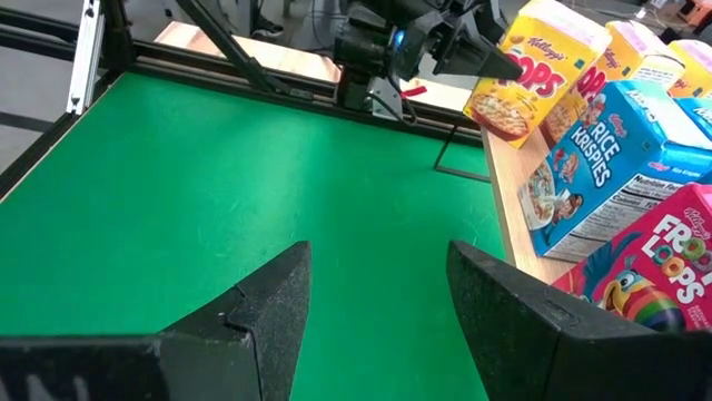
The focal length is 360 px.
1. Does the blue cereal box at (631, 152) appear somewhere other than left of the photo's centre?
yes
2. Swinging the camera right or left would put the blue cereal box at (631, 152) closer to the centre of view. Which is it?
right
